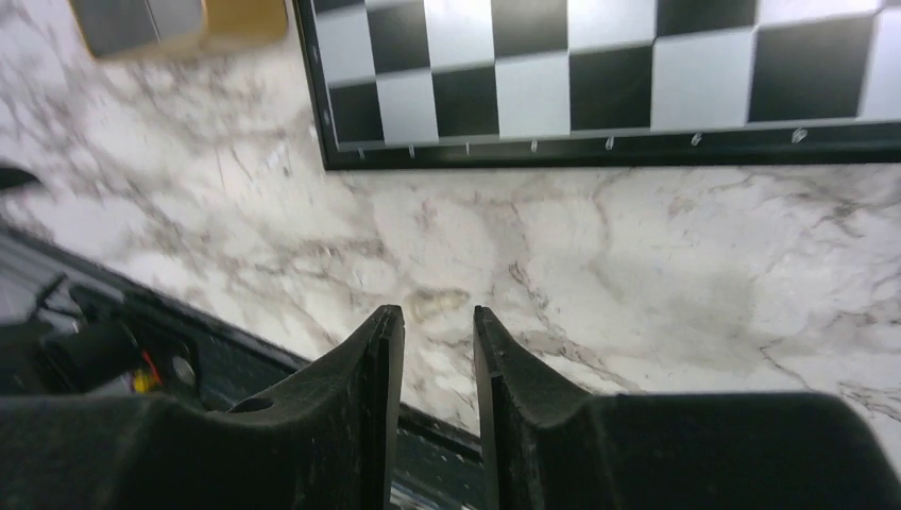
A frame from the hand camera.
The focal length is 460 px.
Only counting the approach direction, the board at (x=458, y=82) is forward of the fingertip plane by eleven centimetres.
